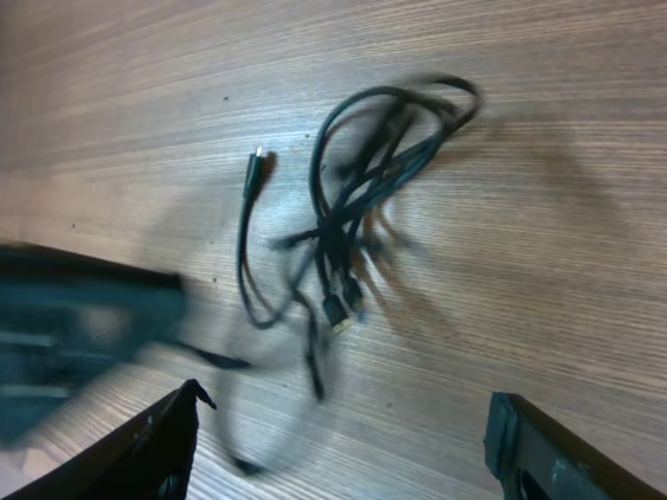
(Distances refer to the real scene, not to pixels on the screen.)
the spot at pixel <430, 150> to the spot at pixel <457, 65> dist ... 6 cm
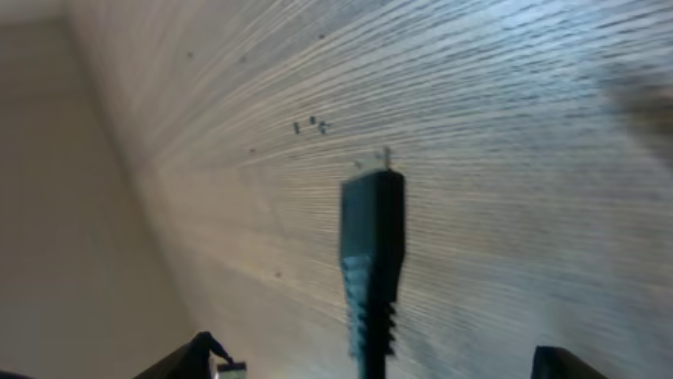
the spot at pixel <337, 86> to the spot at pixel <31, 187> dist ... 79 cm
